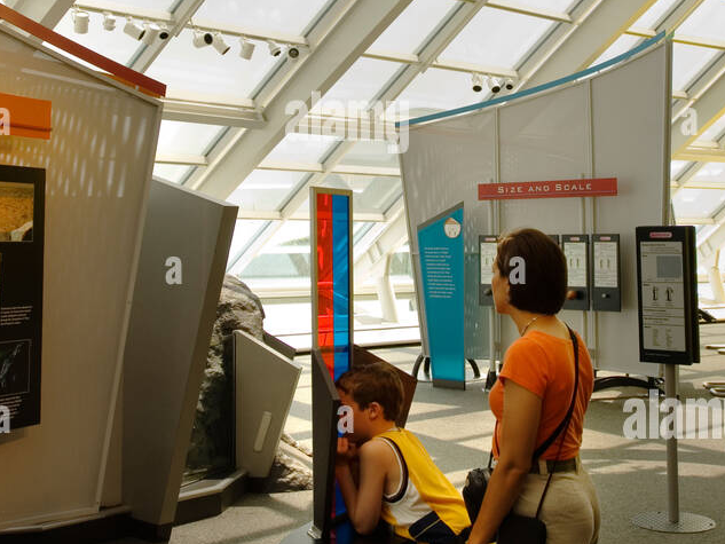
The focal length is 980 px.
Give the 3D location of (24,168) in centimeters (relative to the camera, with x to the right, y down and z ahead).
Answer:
(-178, -54, 510)

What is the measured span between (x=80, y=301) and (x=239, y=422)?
2.58 metres

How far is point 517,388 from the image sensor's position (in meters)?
3.14

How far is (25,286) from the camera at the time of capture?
5.16 meters

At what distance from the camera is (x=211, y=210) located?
6.46 metres

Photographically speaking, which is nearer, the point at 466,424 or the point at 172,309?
the point at 172,309

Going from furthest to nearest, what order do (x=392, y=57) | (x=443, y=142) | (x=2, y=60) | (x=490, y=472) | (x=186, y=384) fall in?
(x=392, y=57)
(x=443, y=142)
(x=186, y=384)
(x=2, y=60)
(x=490, y=472)

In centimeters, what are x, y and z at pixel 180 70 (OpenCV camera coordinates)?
(-282, -312, 1488)

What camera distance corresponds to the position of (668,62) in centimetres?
949

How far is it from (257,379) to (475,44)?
34.5 ft

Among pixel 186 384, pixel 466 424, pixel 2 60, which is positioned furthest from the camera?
pixel 466 424

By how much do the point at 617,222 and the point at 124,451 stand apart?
5.89 meters

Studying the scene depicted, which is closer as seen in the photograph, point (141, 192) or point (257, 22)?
point (141, 192)

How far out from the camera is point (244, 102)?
52.3 feet

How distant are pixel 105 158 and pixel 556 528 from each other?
368cm

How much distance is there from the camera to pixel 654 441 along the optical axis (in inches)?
388

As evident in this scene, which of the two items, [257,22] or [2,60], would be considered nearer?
[2,60]

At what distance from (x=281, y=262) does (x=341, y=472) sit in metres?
19.3

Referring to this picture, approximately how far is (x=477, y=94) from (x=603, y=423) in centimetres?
873

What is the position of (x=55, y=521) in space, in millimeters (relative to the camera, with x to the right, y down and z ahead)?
(-1746, 1408, 5697)

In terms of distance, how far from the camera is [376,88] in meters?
17.0

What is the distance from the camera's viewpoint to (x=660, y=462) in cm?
884

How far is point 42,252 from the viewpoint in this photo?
17.2ft
